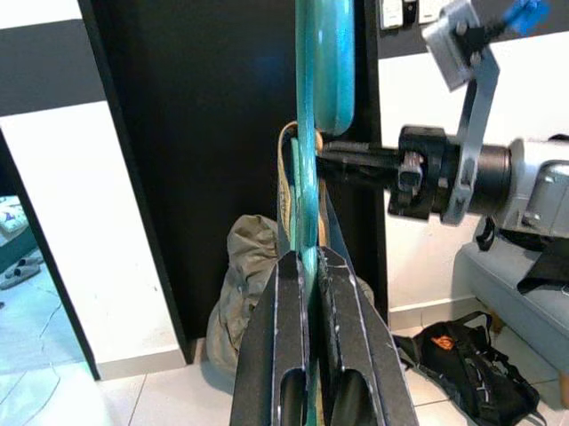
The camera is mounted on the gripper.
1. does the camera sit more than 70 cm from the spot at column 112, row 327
yes
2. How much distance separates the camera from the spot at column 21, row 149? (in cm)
roughly 97.7 cm
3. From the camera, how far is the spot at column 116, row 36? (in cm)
roughly 96.7 cm
